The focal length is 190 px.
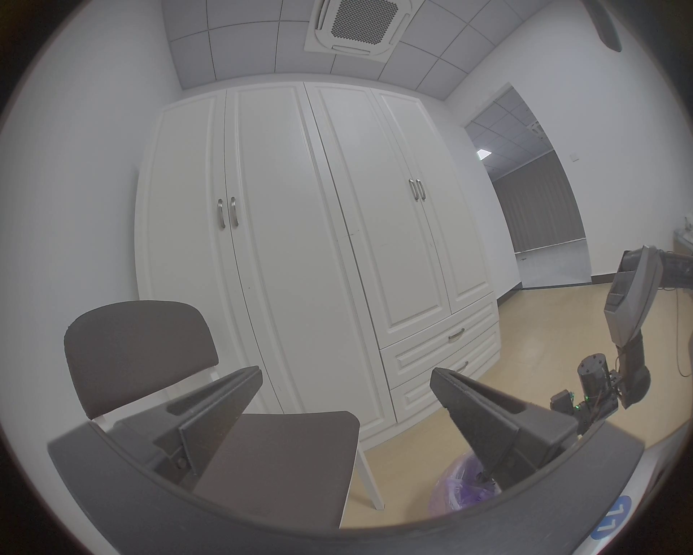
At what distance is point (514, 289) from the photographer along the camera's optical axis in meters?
1.965

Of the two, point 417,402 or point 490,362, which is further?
point 490,362

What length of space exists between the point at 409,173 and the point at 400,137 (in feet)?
0.764

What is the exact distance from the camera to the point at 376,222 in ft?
2.350

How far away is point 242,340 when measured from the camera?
53.7 centimetres

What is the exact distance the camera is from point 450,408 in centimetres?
6.9

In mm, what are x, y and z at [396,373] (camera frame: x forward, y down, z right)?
(681, 378, 199)

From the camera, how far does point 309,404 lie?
57.5cm

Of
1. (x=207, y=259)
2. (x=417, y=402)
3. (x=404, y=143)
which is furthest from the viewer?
(x=404, y=143)

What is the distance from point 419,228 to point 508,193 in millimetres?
7164

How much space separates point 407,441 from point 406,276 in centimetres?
71.0

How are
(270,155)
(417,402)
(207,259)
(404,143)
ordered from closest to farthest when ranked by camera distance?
1. (207,259)
2. (270,155)
3. (417,402)
4. (404,143)

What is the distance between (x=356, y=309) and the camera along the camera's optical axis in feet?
2.161

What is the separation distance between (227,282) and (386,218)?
629mm

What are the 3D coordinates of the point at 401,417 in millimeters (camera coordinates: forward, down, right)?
(672, 599, 240)

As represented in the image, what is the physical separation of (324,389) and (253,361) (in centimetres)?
26.1

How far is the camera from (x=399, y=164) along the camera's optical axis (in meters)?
0.787

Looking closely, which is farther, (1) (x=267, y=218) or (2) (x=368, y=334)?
(2) (x=368, y=334)

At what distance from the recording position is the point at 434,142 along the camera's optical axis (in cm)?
89.1

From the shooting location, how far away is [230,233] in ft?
1.819

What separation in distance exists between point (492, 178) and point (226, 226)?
7.928 m

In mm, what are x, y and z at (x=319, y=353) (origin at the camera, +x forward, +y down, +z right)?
(606, 257, -89)
